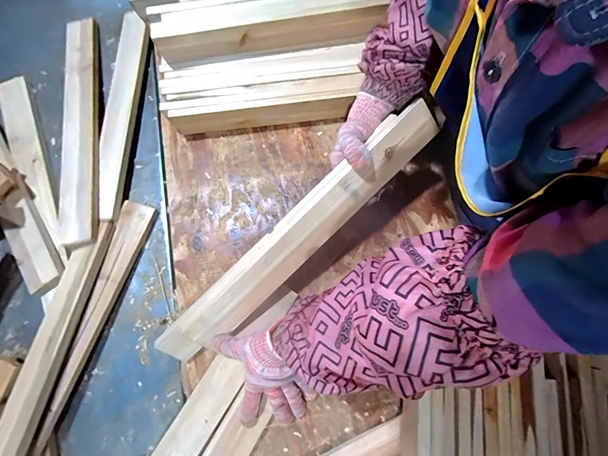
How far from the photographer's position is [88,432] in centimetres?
47.4

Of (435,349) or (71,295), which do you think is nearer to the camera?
(435,349)

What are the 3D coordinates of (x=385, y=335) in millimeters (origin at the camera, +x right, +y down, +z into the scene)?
(59, 77, 220)

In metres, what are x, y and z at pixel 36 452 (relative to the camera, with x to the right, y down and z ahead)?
(-0.388, 0.326, 0.444)

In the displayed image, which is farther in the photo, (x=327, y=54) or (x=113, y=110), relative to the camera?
(x=113, y=110)

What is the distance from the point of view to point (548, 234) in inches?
6.69

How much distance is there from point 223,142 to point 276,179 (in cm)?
12.3

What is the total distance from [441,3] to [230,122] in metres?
0.387

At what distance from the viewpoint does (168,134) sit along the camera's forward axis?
56.1cm

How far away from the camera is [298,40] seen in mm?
528

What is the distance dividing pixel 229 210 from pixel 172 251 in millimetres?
122

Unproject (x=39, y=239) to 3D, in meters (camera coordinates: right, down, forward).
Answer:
(-0.442, 0.019, 0.511)

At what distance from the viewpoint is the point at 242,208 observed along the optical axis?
54.0 centimetres

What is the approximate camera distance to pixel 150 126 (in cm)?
59.4

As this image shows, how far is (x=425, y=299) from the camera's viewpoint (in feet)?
0.694

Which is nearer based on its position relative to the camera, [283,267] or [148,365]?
[283,267]

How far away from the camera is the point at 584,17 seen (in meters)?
0.113

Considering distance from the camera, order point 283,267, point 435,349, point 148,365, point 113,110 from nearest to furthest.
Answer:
point 435,349 < point 283,267 < point 148,365 < point 113,110

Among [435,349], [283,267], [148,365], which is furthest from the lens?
[148,365]

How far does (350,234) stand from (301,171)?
5.64 inches

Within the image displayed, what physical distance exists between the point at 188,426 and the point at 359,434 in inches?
10.04

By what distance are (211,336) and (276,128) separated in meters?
0.380

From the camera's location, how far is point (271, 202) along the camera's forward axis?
54.4 centimetres
